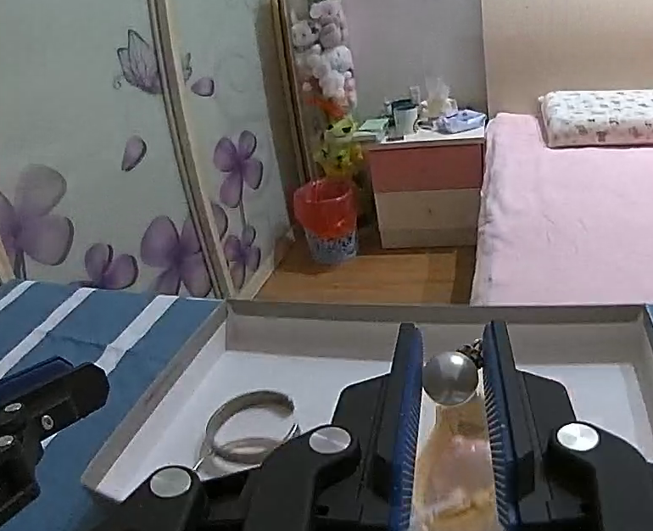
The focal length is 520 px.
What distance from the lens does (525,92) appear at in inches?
75.70

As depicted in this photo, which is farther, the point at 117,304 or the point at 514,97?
the point at 514,97

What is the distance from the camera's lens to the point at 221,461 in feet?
1.032

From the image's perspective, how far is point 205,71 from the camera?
1691 millimetres

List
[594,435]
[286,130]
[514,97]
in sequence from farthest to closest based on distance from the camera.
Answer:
[286,130]
[514,97]
[594,435]

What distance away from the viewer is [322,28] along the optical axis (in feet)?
6.424

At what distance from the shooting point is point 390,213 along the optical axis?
6.837ft

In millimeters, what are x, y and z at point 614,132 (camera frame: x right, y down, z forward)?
(939, -433, 1499)

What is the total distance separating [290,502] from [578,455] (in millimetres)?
44

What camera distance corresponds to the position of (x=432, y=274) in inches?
75.68

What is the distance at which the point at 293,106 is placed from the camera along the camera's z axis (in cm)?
231.5

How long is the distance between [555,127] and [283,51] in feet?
4.056

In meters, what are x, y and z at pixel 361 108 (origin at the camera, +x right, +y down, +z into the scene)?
(0.144, -0.692, 2.259)

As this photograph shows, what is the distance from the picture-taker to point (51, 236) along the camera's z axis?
1.148 meters

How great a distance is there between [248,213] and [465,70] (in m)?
1.069

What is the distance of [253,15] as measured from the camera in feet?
6.470

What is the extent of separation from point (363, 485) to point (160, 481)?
0.032 m

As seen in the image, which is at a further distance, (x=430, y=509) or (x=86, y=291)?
(x=86, y=291)

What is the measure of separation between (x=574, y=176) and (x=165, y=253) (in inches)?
49.13

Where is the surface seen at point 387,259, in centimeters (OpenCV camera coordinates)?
(24.6, -2.2, 209.6)

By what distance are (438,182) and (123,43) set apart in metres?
1.242

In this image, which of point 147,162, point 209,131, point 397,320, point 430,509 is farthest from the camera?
point 209,131

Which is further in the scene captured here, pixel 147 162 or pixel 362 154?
pixel 362 154
